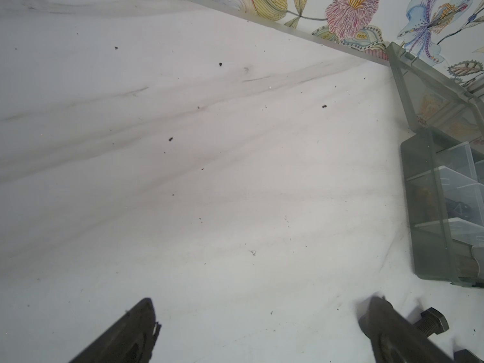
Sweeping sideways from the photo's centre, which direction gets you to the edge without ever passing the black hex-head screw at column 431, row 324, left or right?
Left
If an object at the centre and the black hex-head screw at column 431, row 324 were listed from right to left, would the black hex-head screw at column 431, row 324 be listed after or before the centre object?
Before
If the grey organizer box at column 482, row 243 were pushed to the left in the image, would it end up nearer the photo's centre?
Yes
